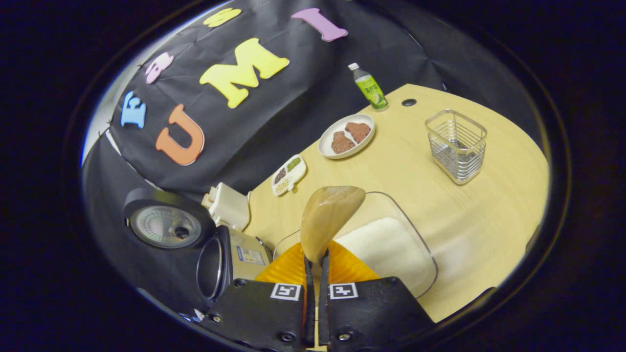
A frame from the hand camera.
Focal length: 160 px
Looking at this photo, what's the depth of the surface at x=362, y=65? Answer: 520 millimeters
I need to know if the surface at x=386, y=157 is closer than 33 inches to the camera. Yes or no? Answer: Yes
